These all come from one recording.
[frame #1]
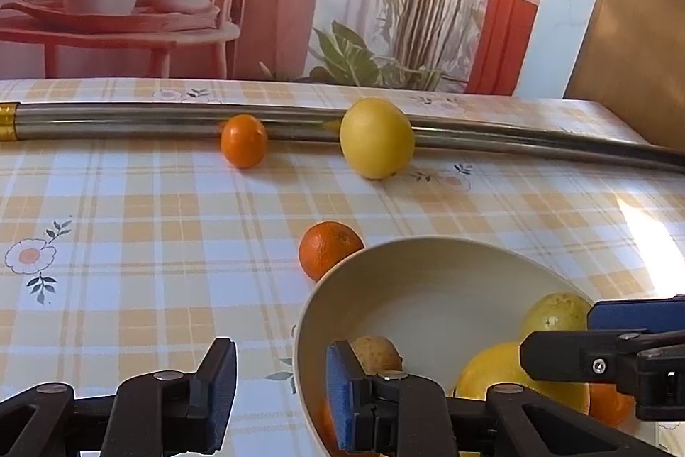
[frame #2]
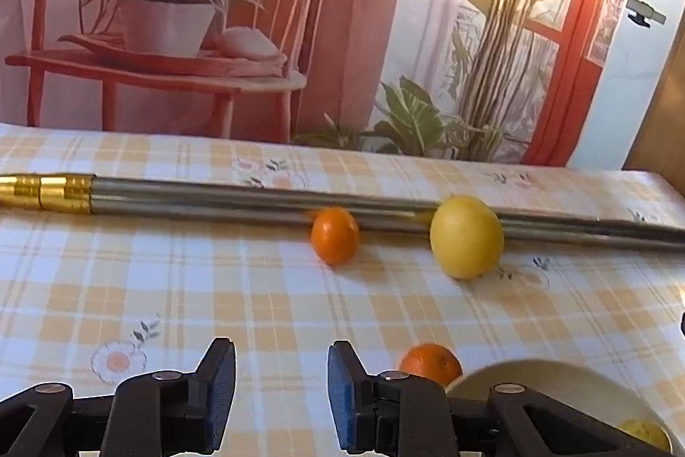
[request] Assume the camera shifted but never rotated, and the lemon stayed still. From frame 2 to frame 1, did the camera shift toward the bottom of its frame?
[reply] Yes.
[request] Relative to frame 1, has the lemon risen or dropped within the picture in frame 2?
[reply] Dropped.
